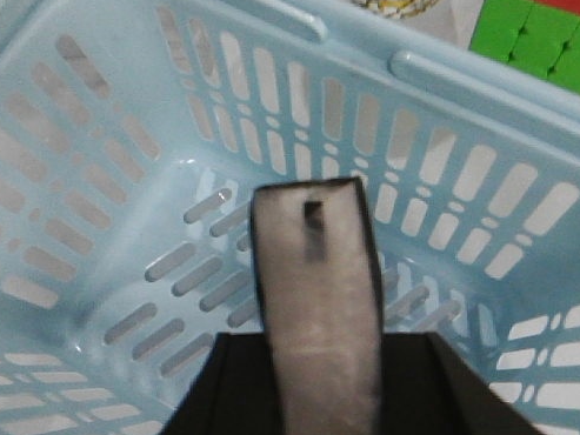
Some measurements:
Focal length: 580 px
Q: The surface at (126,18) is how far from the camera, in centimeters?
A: The depth is 29.8 cm.
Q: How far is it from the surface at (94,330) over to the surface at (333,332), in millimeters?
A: Close to 322 mm.
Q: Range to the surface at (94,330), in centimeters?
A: That's 38.3 cm.
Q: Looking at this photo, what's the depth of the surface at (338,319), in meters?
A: Close to 0.095 m.
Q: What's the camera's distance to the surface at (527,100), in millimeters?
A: The camera is 223 mm from the surface at (527,100).
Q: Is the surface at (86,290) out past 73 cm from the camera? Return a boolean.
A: False
